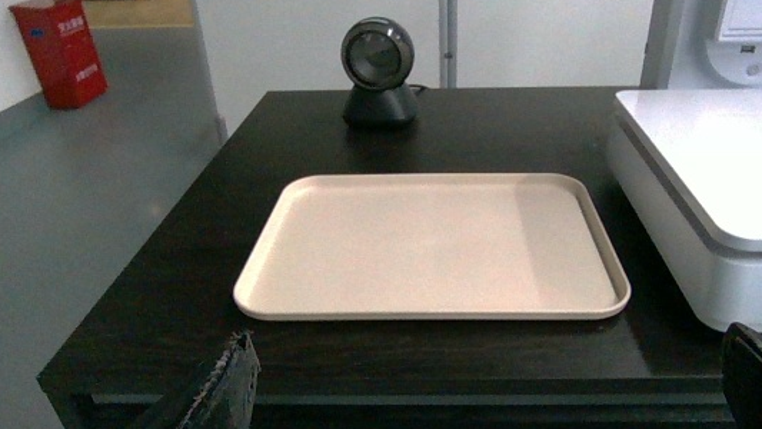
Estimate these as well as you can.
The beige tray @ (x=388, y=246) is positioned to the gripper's left.
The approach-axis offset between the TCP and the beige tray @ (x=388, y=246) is 35 cm.
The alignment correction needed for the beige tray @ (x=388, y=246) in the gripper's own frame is 5 cm to the left and 21 cm down.
